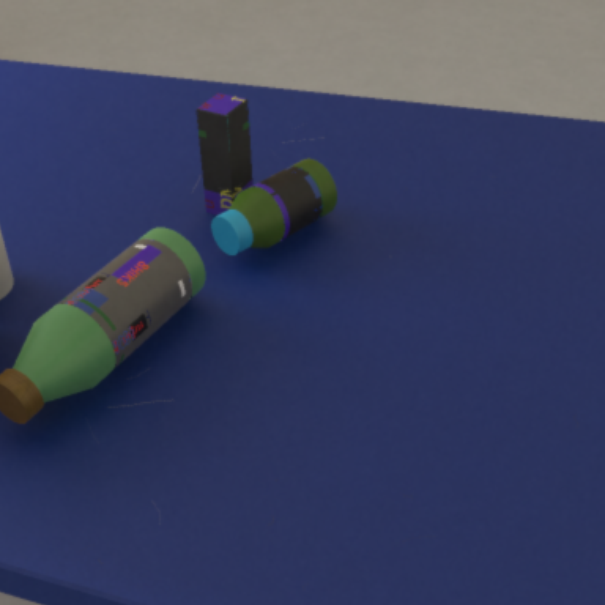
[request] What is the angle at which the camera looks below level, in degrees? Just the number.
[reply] 38
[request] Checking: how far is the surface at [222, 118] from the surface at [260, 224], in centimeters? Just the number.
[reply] 8
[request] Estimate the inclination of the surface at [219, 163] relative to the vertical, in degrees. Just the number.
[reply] 0
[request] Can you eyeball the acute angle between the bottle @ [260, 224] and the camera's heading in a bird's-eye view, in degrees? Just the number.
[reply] 45
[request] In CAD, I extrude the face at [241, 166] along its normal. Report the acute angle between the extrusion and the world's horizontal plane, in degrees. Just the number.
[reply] 0
